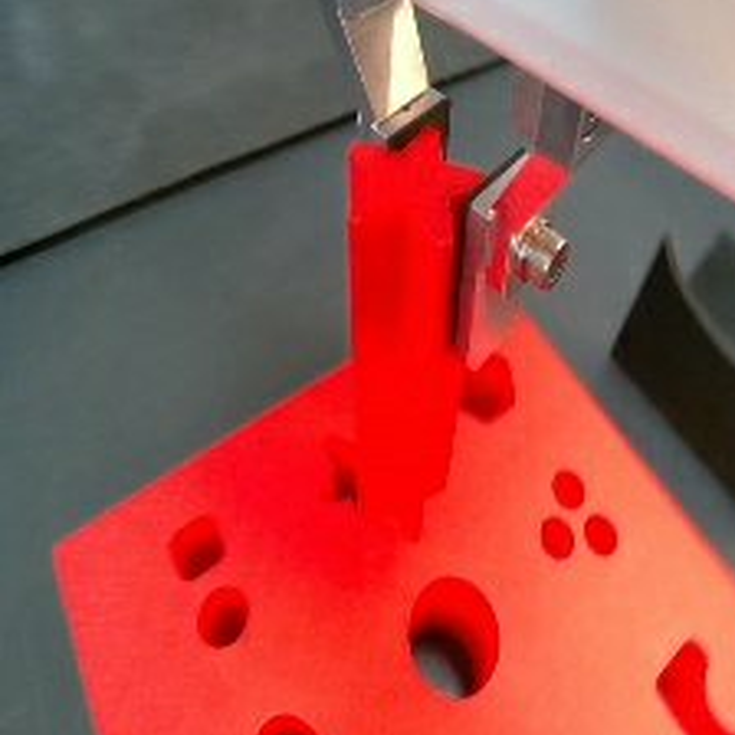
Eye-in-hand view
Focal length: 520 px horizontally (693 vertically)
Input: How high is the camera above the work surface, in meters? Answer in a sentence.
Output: The camera is at 0.244 metres.
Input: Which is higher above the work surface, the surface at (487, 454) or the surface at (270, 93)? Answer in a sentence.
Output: It's the surface at (487, 454).
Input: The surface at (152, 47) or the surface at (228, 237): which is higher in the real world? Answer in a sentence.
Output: The surface at (152, 47) is higher.
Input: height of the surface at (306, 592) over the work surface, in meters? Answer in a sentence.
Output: Its height is 0.049 metres.
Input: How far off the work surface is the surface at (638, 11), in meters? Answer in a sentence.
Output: It's 0.216 metres up.
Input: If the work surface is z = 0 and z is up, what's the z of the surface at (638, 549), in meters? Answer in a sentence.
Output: Its height is 0.049 metres.
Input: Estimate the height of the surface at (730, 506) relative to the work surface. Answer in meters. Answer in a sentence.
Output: Its height is 0.000 metres.
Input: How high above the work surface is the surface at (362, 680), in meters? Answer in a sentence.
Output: Its height is 0.049 metres.
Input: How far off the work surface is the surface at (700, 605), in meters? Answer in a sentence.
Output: It's 0.049 metres up.
